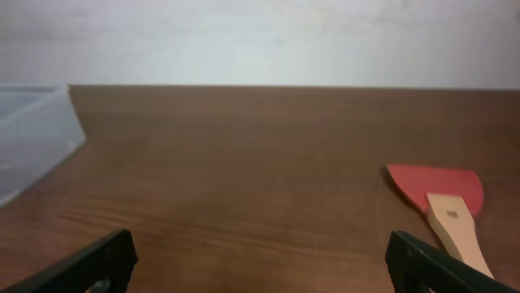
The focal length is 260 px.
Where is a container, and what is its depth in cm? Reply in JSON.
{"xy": [42, 134], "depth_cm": 36.7}
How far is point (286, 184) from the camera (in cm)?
33.5
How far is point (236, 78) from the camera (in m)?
0.613
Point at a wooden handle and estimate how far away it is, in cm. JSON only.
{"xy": [452, 223], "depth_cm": 25.1}
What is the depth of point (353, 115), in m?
0.469
